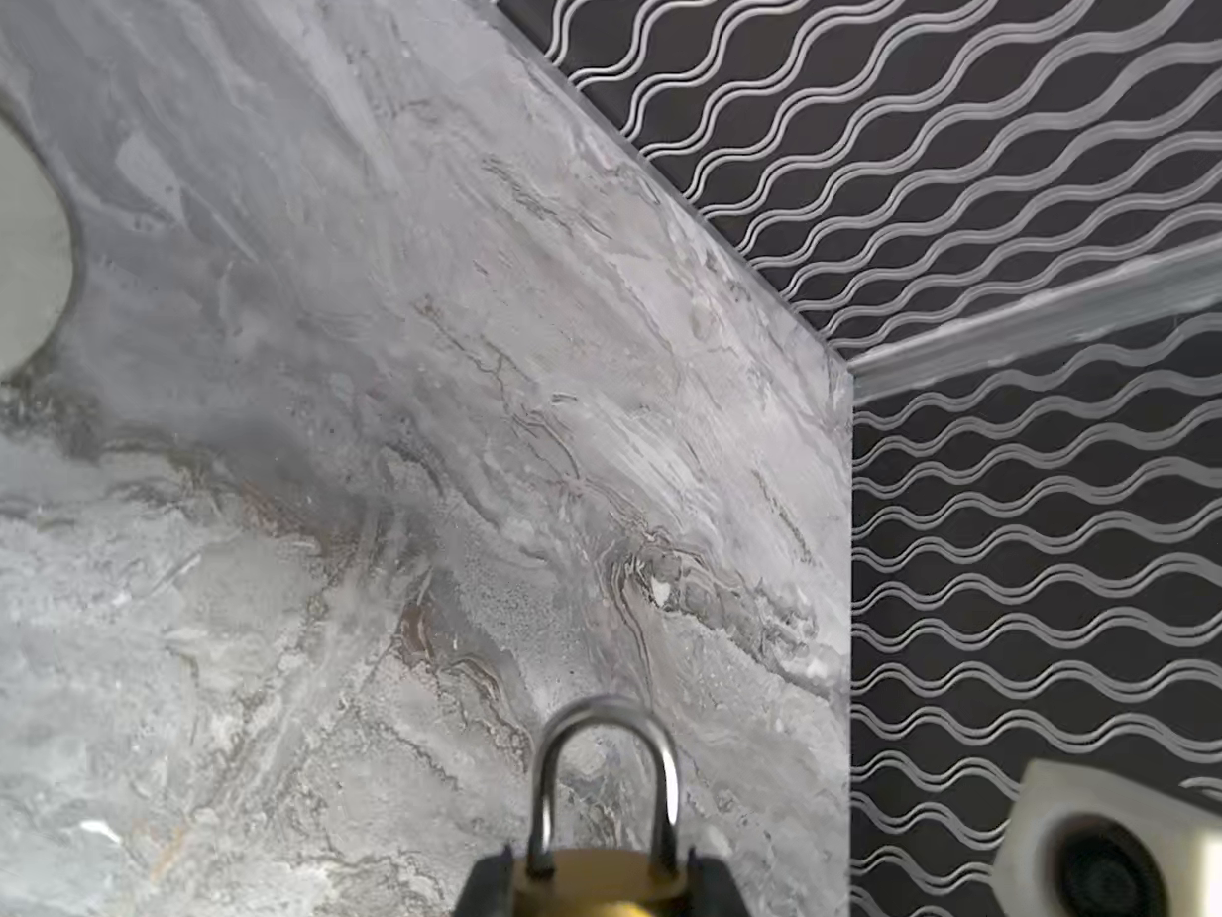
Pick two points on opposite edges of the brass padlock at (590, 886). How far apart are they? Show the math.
True size ≈ 2.2 cm
Opposite edges: (514, 887), (687, 886)
Size in pixels = √((687 - 514)² + (887 - 886)²) = 173 px
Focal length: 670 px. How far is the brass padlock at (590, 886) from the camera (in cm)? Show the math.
Depth = focal length · true size / size in pixels = 670 · 2.2 / 173 = 8.5 cm
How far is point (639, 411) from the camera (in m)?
0.490
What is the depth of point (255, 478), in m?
0.297
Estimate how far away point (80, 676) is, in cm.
24.5
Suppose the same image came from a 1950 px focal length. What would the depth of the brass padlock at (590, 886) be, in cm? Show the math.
Depth = focal length · true size / size in pixels = 1950 · 2.2 / 173 = 24.8 cm
